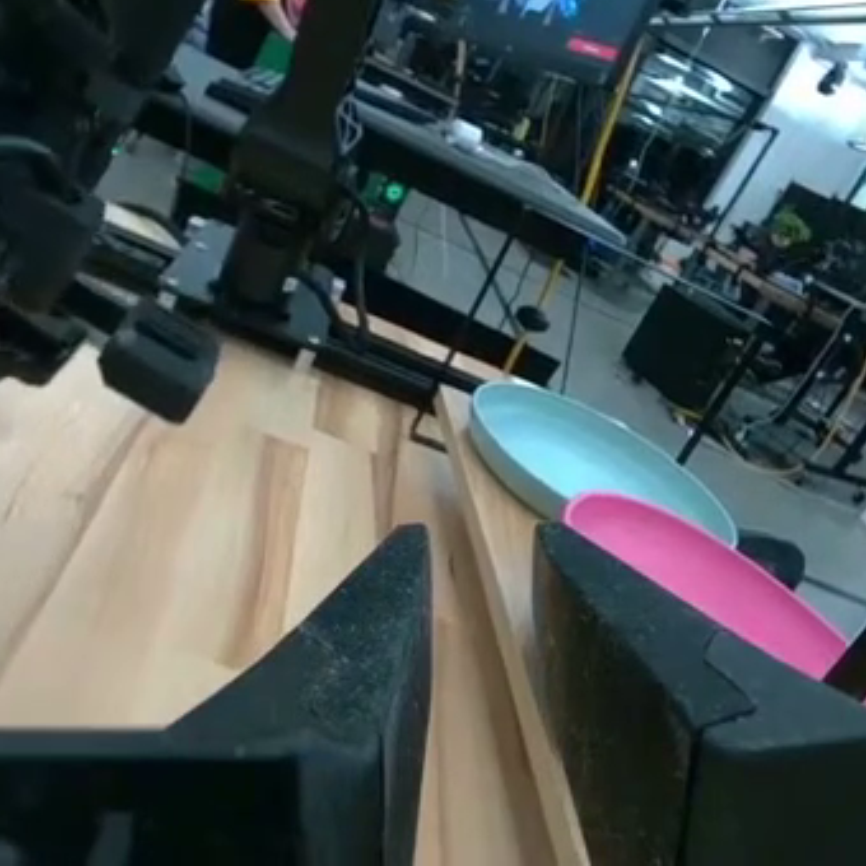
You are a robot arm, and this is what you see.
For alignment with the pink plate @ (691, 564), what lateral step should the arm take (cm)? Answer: 12.2 right
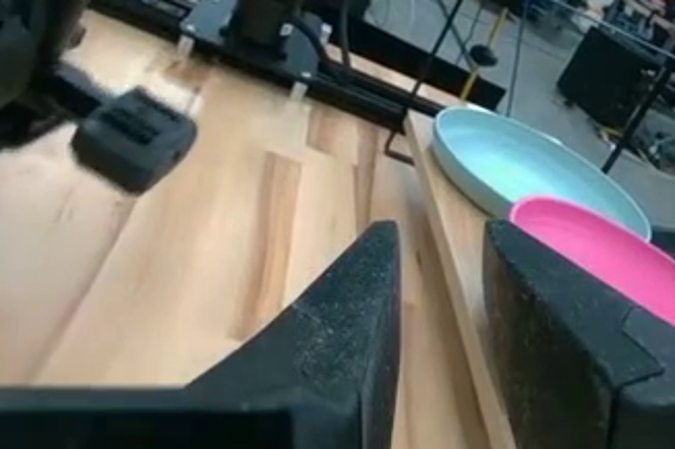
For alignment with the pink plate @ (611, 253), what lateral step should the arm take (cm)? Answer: 12.7 right
